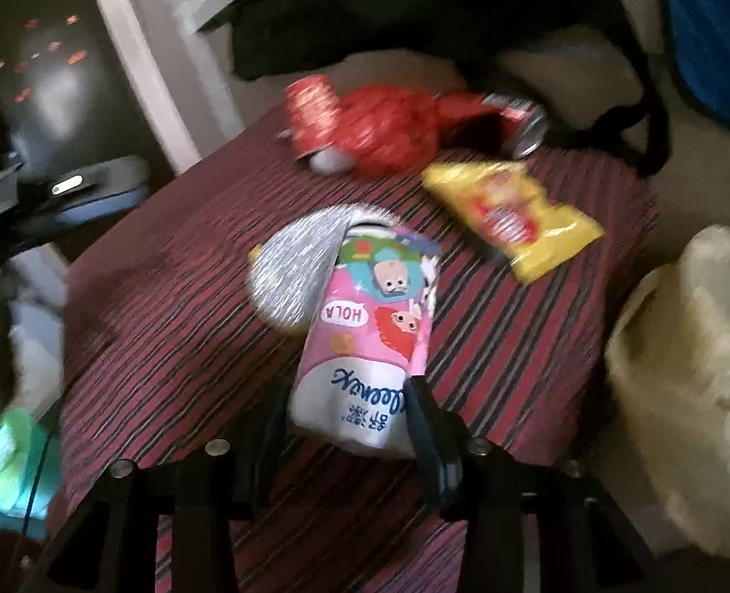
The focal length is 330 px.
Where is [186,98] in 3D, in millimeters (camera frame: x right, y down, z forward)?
(-464, -530, 672)

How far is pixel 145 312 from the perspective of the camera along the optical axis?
238 mm

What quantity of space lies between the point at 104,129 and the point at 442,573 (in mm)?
2474

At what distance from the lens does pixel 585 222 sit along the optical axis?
0.177m

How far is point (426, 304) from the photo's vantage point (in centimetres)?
14.6

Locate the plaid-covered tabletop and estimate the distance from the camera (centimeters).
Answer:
[185, 311], 22.6 centimeters

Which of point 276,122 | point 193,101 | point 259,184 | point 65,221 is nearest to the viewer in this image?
point 65,221

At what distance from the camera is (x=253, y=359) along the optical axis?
18.3 cm

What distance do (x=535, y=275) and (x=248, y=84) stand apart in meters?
0.790

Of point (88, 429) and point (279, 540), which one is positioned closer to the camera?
point (279, 540)

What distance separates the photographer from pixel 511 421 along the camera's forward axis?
0.424ft

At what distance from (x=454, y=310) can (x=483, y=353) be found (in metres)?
0.031

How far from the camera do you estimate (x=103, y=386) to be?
191mm

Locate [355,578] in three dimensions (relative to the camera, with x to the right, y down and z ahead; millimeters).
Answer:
(-2, 112, 96)

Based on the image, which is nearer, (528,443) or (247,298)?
(528,443)

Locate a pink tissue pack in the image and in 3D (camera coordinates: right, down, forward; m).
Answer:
(366, 343), at (0.001, 0.017, 0.121)

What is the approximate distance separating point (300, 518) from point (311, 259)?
0.147m

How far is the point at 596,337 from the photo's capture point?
149mm

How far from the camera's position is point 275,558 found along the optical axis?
10.5 centimetres
